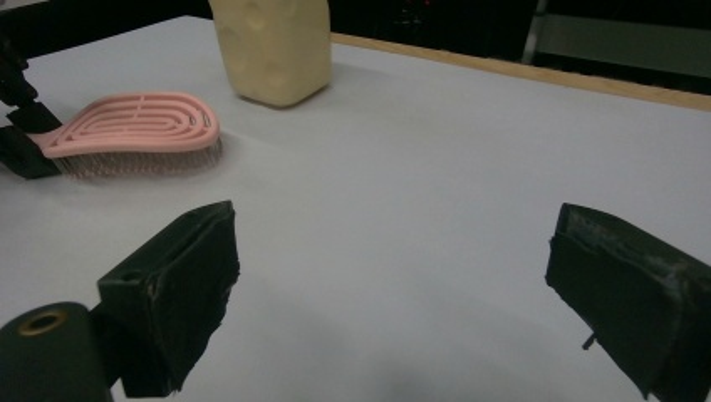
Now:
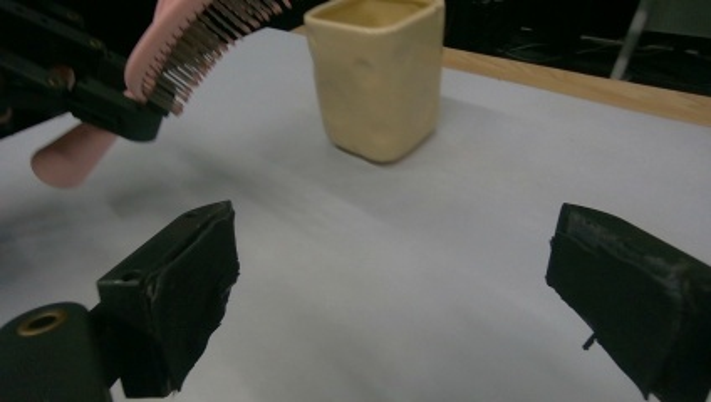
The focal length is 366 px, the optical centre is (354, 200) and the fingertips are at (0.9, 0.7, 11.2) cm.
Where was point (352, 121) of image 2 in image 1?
[251, 66]
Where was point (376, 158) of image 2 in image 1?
[275, 102]
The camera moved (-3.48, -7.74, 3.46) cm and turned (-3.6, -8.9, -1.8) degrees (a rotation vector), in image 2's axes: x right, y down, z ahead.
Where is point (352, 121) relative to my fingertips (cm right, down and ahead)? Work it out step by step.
Match in image 1: (251, 66)
Lens distortion: small
Without the rotation = (251, 66) rotated by (3.6, 8.9, 1.8) degrees = (313, 41)
Shift in y = 41 - 121 = -80 px
Pixels from centre = 41 - 200 = -159 px
Depth = (focal length · move down - pixels from centre · move ahead) / shift = (366 · (-7.74) - (-159) · 3.46) / (-80) = (-2832.84 - (-550.14)) / (-80) = -2282.7 / (-80) = 28.5 cm
Right of the camera = (x - centre x) · depth / focal length = (352 - 354) · 28.5 / 366 = -0.2 cm
Down from the camera = (y - centre y) · depth / focal length = (121 - 200) · 28.5 / 366 = -6.2 cm
Offset = (right, down, depth) - fingertips = (-0.2, -6.2, 28.5) - (0.9, 0.7, 11.2) = (-1.1, -6.9, 17.3) cm
Between the fingers? no
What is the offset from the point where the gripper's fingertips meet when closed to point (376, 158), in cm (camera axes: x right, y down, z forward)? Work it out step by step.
Match in image 1: (275, 102)
Lens distortion: small
Without the rotation = (275, 102) rotated by (3.6, 8.9, 1.8) degrees = (336, 78)
Shift in y = 78 - 158 = -80 px
Pixels from centre = 78 - 200 = -122 px
Depth = (focal length · move down - pixels from centre · move ahead) / shift = (366 · (-7.74) - (-122) · 3.46) / (-80) = (-2832.84 - (-422.12)) / (-80) = -2410.72 / (-80) = 30.1 cm
Right of the camera = (x - centre x) · depth / focal length = (376 - 354) · 30.1 / 366 = 1.8 cm
Down from the camera = (y - centre y) · depth / focal length = (158 - 200) · 30.1 / 366 = -3.5 cm
Offset = (right, down, depth) - fingertips = (1.8, -3.5, 30.1) - (0.9, 0.7, 11.2) = (0.9, -4.2, 18.9) cm
Between the fingers? no
